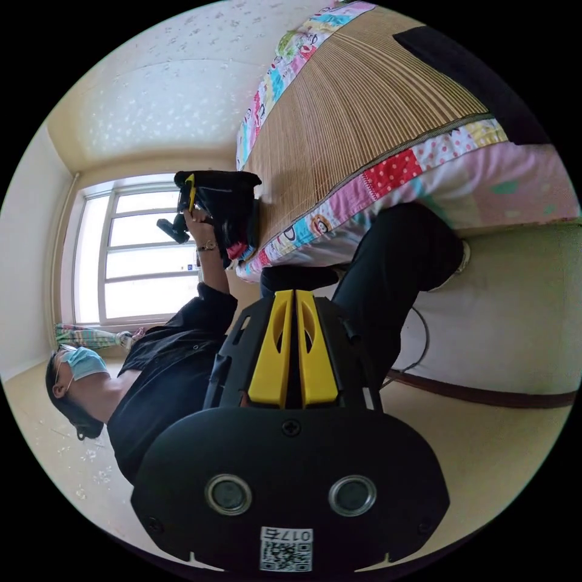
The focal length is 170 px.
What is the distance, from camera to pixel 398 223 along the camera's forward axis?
0.24 meters

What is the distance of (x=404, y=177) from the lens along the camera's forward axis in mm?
189

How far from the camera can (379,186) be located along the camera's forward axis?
0.769ft

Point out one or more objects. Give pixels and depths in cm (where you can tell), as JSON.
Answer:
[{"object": "window", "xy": [139, 250]}, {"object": "colourful patchwork quilt", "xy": [388, 175], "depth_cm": 20.9}, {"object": "bamboo mat", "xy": [352, 103]}]

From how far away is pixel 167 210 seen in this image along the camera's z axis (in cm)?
162.7

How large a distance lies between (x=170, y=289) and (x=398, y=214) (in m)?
2.17

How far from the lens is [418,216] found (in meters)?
0.22

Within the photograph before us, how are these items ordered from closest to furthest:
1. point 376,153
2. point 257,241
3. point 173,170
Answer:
point 376,153 < point 257,241 < point 173,170

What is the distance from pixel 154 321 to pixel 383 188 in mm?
2242

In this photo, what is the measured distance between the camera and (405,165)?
0.18m

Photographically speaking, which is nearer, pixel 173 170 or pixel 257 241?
pixel 257 241

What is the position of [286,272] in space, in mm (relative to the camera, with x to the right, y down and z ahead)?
(-17, -116, 826)

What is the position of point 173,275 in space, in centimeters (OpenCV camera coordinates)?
(-136.0, -24.2, 170.7)

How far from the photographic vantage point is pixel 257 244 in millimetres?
888

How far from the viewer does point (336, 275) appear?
3.159 feet

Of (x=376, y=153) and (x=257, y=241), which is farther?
(x=257, y=241)

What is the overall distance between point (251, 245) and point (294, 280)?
30.0cm

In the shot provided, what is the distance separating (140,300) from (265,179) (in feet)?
6.40
